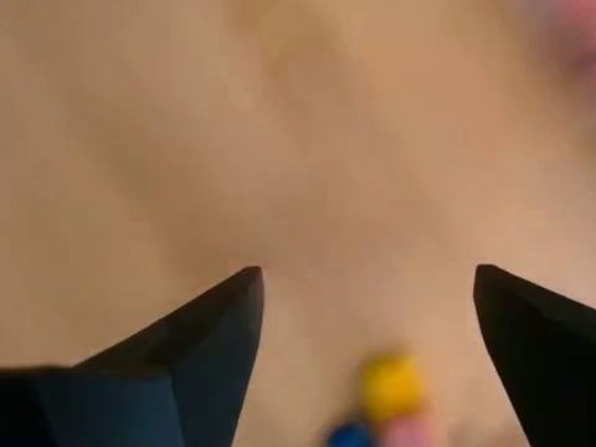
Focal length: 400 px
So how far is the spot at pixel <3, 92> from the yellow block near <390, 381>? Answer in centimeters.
I'd say 25.0 cm.

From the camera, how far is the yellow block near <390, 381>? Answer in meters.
Approximately 0.207 m.

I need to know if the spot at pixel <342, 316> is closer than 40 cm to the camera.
Yes

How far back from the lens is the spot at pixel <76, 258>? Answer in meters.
That's 0.222 m.

